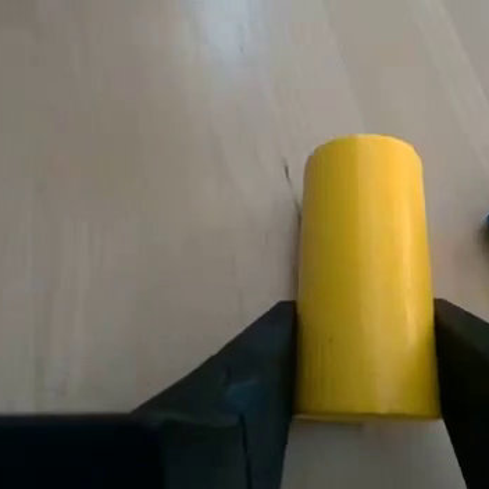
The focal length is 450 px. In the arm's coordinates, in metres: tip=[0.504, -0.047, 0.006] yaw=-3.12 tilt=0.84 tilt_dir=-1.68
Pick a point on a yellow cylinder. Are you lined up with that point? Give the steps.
Yellow cylinder: pixel (364, 264)
Spot straight below the gripper: (355, 322)
Gap right in the image ≈ -0.003 m
Gap up in the image ≈ 0.005 m
Image right, in the arm's axes = (cos(yaw), sin(yaw)) = (cos(-3.12), sin(-3.12)) = (-1.000, -0.022)
Image up, in the arm's axes = (-sin(yaw), cos(yaw)) = (0.022, -1.000)
Move = gap right × image right + gap up × image up = -0.003 × (-1.000, -0.022) + 0.005 × (0.022, -1.000) = (0.003, -0.005) m
Goal = tip + move = (0.504, -0.047) + (0.003, -0.005) = (0.507, -0.052) m
Length of the move = √(0.003² + (-0.005)²) = 0.006 m
Lined up (within 0.02 m)? 0.006 < 0.02, so yes
